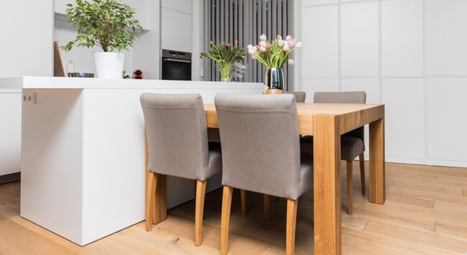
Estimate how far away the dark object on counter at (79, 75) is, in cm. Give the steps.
Opposite edges: (67, 74), (94, 75)
Physical span ≈ 16.0 cm
Apparent span = sqrt((94 - 67)^2 + (75 - 74)^2) = 27 px
Focal length ≈ 340 px
Distance from the camera = focal length * physical span / apparent span = 340 * 16.0 / 27 = 201.5 cm
